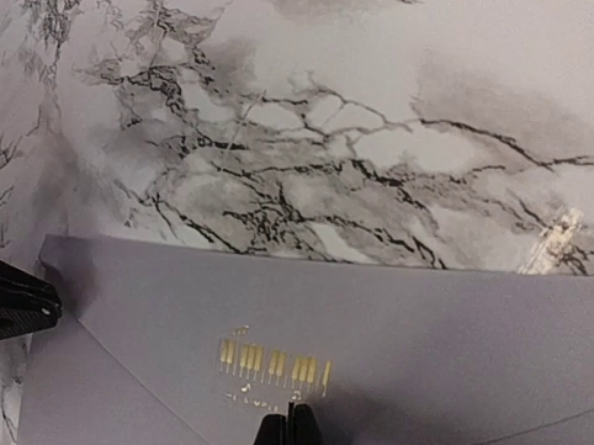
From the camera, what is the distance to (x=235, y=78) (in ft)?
0.468

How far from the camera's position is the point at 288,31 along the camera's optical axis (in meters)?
0.140

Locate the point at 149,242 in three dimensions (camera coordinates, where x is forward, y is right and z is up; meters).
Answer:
(0.136, -0.049, -0.007)

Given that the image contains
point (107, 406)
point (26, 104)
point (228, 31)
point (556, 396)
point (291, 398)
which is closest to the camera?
point (556, 396)

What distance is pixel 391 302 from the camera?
98 millimetres

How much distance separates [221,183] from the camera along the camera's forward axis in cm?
13.1

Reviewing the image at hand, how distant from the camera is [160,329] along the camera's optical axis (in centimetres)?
12.3

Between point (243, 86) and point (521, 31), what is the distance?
9.2 cm

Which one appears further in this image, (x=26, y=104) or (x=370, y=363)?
(x=26, y=104)

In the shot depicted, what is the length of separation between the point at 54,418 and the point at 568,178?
0.184 metres

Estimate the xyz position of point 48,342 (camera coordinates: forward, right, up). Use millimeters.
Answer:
(143, -97, -48)

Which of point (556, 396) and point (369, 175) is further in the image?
point (369, 175)

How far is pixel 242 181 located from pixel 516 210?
0.078m

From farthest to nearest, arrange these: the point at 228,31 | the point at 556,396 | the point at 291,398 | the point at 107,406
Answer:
the point at 228,31, the point at 107,406, the point at 291,398, the point at 556,396

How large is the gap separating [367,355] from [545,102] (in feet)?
0.262

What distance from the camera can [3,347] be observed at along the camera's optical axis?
0.156 metres

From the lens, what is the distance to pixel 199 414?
0.357ft

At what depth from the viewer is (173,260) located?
0.423ft

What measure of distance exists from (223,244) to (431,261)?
0.060 meters

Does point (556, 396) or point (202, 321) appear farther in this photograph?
point (202, 321)

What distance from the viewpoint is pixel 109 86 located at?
0.176 meters

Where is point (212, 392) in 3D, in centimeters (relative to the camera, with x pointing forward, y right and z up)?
(10.9, -2.3, -4.7)

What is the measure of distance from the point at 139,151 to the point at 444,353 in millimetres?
125
